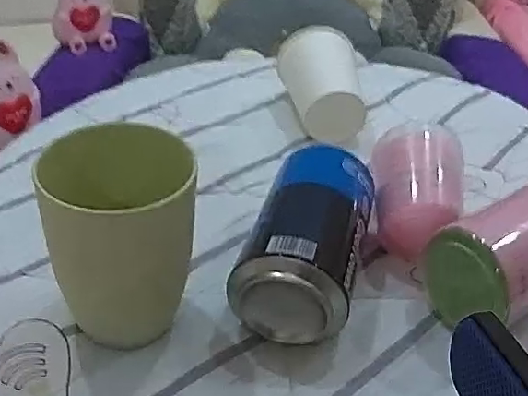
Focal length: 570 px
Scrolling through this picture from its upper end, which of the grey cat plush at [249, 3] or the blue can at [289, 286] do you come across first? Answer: the grey cat plush
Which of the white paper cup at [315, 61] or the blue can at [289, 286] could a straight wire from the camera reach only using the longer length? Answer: the white paper cup
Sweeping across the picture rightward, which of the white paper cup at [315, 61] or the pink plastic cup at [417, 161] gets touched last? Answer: the pink plastic cup
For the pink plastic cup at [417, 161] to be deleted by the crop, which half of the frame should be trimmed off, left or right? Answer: right
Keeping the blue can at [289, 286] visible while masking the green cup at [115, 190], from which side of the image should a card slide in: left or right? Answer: left
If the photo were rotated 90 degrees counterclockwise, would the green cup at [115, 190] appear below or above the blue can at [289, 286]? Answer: below
